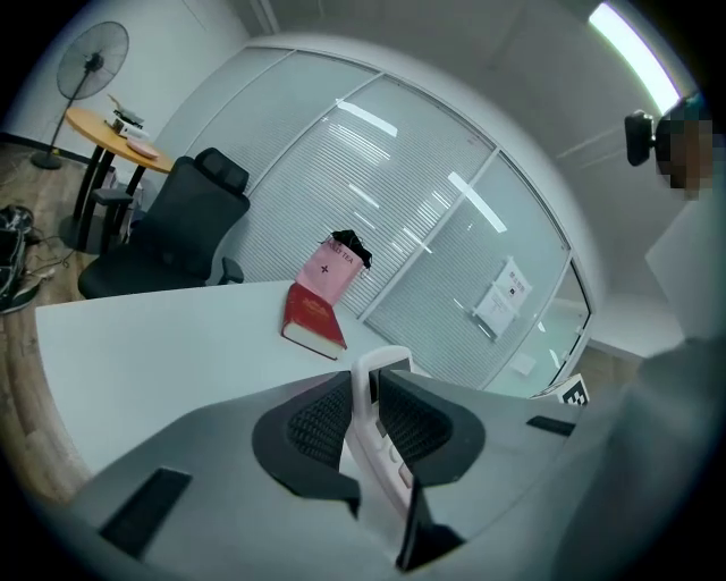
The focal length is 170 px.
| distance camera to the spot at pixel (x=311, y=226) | 40.1 inches |
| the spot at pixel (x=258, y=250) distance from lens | 40.7 inches |
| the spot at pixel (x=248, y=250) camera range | 40.7 inches |
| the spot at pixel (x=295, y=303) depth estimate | 18.8 inches |
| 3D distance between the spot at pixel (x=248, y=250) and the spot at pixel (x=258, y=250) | 3.0 inches |
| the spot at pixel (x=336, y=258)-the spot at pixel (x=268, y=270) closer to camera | The spot at pixel (x=336, y=258) |
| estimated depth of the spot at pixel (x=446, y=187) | 38.8 inches |
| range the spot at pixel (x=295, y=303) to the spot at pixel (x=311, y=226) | 28.0 inches |
